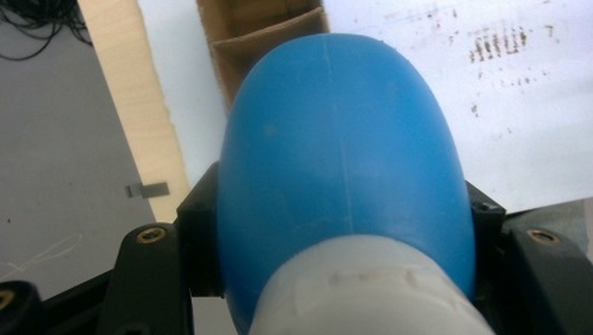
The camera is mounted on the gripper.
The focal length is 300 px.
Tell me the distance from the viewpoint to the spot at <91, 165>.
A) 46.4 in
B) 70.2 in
A
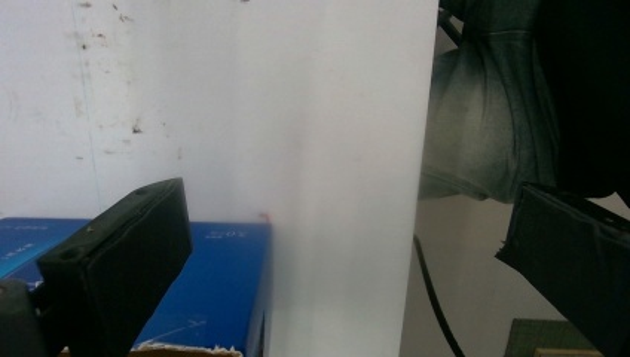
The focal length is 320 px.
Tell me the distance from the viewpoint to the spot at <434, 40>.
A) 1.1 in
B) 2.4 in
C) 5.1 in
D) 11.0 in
D
